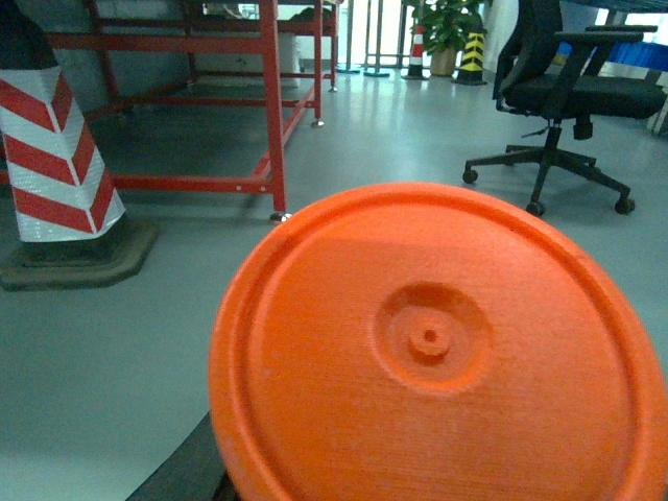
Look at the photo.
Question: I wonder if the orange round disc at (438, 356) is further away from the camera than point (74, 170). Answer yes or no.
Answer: no

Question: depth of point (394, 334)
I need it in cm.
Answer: 7cm

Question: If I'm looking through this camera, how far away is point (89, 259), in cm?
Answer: 113cm

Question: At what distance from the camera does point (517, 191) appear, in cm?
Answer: 178cm

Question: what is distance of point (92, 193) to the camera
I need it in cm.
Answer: 111cm

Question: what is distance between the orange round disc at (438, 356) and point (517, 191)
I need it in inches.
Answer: 74in

